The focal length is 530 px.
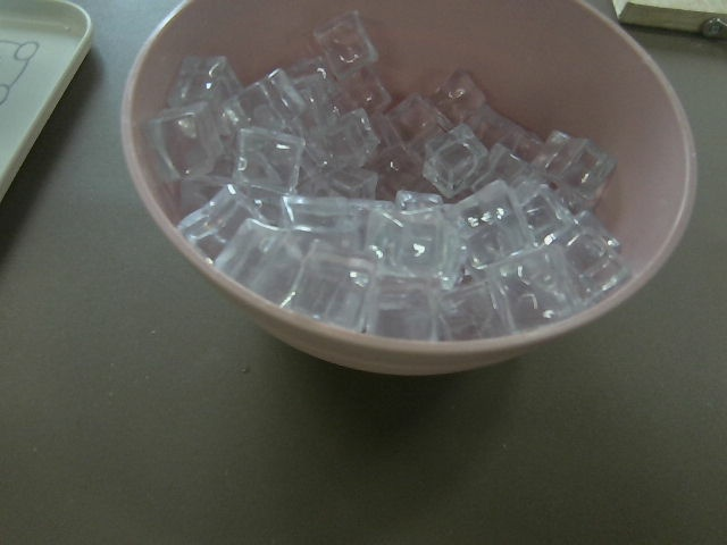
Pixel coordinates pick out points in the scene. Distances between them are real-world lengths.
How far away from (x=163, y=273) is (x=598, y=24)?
214 millimetres

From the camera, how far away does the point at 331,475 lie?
20.0 centimetres

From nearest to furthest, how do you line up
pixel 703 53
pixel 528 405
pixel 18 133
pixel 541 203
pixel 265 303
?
pixel 265 303 → pixel 541 203 → pixel 528 405 → pixel 18 133 → pixel 703 53

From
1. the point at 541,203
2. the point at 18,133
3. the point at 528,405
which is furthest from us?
the point at 18,133

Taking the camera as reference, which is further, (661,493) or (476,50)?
(476,50)

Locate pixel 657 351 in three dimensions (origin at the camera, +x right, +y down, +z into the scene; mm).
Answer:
(133, 34, 240)

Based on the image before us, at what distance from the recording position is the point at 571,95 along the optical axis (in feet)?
0.750

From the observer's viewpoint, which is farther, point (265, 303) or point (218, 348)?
point (218, 348)

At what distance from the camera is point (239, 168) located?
196 mm

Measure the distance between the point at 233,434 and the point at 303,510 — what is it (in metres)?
0.040

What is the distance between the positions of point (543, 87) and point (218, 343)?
7.13 inches

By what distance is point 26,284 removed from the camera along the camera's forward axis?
235 millimetres

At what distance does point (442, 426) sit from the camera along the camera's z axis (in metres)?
0.213

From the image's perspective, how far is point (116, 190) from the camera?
26.6 centimetres

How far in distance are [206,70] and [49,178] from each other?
0.129 metres

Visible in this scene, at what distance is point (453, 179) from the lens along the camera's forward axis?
22.3 cm

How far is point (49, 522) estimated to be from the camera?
7.30 inches

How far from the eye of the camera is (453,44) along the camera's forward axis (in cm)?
23.7

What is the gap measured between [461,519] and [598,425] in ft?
0.234

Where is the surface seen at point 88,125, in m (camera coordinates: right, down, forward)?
(-0.150, -0.082, 0.287)

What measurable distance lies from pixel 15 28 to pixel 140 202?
16.2cm

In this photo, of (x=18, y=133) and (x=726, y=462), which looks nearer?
(x=726, y=462)

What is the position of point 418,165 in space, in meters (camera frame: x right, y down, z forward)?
(0.024, -0.048, 0.231)
